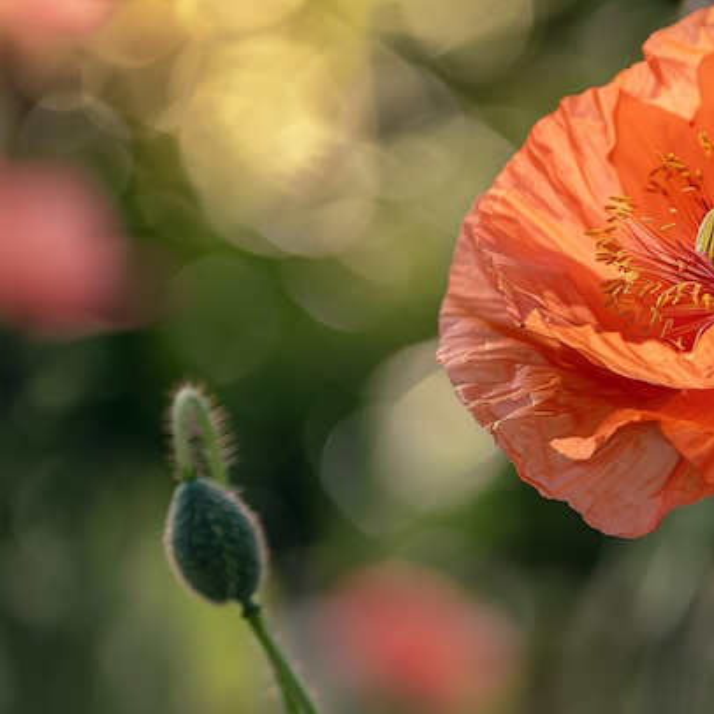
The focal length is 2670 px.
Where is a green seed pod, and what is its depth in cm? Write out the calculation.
Position in the image: (215, 542)
Edge pixels: (187, 480), (247, 607)
Apparent size = √((247 - 187)² + (607 - 480)²) = 140 px
Physical size ≈ 1.8 cm
Depth = focal length · physical size / apparent size = 2670 · 1.8 / 140 = 34.3 cm
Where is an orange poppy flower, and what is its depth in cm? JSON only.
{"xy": [707, 241], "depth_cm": 36.3}
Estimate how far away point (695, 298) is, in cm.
37.1
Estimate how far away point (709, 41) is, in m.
0.365
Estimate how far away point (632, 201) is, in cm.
37.5
